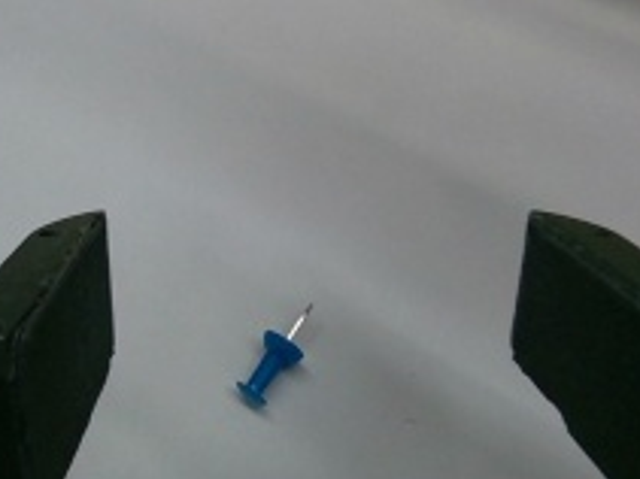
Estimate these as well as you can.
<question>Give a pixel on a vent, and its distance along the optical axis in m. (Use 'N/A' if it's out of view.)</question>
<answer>N/A</answer>
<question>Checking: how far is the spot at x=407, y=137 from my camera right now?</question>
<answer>Roughly 0.167 m</answer>
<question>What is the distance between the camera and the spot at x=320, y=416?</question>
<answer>Roughly 0.132 m</answer>
